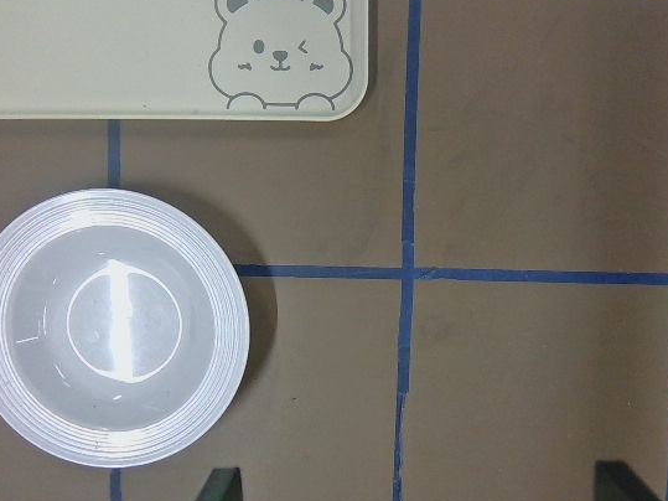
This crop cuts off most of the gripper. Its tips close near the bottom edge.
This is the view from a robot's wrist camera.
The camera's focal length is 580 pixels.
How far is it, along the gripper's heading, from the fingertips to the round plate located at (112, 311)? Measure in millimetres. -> Roughly 323 mm
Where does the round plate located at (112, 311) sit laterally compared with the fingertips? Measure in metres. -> 0.231 m to the left
